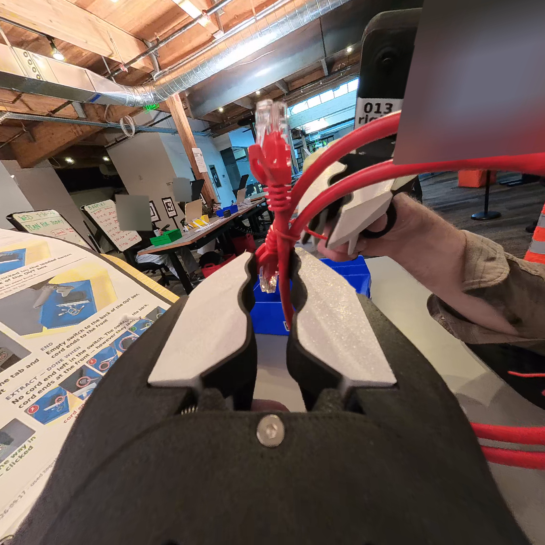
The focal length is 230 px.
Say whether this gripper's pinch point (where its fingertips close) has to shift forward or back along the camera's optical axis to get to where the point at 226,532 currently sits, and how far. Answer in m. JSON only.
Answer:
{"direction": "back", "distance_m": 0.106}

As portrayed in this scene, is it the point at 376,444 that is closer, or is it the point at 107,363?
the point at 376,444

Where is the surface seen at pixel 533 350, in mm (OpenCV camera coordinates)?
(345, 103, 303)

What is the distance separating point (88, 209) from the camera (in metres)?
1.350

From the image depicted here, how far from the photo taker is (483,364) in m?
0.349

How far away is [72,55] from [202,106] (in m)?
1.851

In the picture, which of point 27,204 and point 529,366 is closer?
point 529,366

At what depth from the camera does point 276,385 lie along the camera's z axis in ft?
1.379

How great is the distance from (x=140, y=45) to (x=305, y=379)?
207.85 inches

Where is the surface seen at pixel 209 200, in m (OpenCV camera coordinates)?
(-1.260, -1.448, 4.602)

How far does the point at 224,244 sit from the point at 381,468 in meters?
3.488

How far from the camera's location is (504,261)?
0.250m

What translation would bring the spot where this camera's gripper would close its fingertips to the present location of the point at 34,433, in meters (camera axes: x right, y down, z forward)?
(-0.210, 0.153, 0.059)

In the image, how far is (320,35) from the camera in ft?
10.810

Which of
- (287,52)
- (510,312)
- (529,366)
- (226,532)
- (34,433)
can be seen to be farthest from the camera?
(287,52)

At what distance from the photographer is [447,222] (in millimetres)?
264

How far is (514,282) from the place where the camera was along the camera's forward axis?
9.98 inches

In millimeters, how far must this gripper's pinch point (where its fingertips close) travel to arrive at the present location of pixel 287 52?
4724

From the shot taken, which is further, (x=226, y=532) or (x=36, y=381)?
(x=36, y=381)

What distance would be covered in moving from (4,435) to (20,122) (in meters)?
7.097

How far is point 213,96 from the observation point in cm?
403.4

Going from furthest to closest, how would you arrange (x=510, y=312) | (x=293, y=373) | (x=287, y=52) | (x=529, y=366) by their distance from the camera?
(x=287, y=52) > (x=529, y=366) > (x=510, y=312) > (x=293, y=373)

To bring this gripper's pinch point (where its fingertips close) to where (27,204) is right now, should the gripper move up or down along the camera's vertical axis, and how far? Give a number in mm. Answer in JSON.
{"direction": "up", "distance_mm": 1032}

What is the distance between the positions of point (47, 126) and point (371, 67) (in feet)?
24.073

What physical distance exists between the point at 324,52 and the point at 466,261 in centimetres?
451.6

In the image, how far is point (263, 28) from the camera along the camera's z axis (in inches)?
114.89

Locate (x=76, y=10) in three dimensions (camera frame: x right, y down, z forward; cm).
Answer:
(-229.2, -306.2, 267.4)
